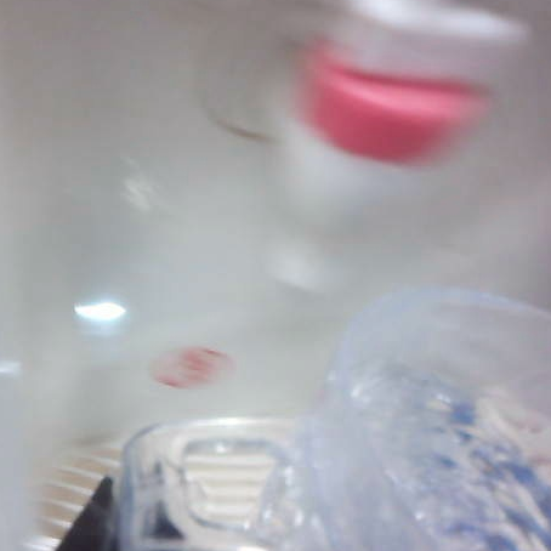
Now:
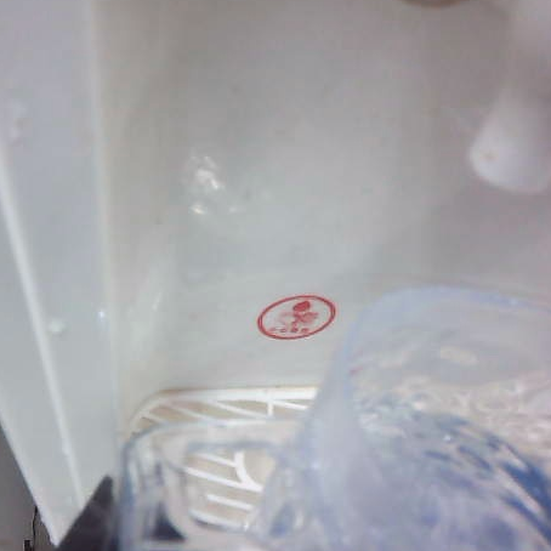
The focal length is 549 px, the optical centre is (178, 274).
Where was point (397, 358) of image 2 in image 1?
[283, 396]
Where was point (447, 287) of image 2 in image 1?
[315, 333]
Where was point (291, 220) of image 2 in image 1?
[176, 286]
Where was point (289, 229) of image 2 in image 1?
[175, 294]
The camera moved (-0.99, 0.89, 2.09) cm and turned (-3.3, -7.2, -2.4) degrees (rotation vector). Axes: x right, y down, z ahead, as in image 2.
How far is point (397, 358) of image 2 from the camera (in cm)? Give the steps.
In image 1: (283, 396)
Lens distortion: small
Corrected for the turn = (283, 396) rotated by (3.3, 7.2, 2.4) degrees = (350, 372)
Disparity in x = 350 - 397 = -47 px
Pixels from centre = 350 - 178 = 172 px
Depth = (focal length × move right - pixels from centre × move ahead) / disparity = (549 × (-0.99) - 172 × 2.09) / (-47) = (-543.51 - 359.48) / (-47) = -902.99 / (-47) = 19.2 cm
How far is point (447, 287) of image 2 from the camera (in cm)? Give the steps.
In image 1: (315, 333)
Lens distortion: small
Corrected for the turn = (315, 333) rotated by (3.3, 7.2, 2.4) degrees = (388, 310)
Disparity in x = 388 - 447 = -59 px
Pixels from centre = 388 - 178 = 210 px
Depth = (focal length × move right - pixels from centre × move ahead) / disparity = (549 × (-0.99) - 210 × 2.09) / (-59) = (-543.51 - 438.9) / (-59) = -982.41 / (-59) = 16.7 cm
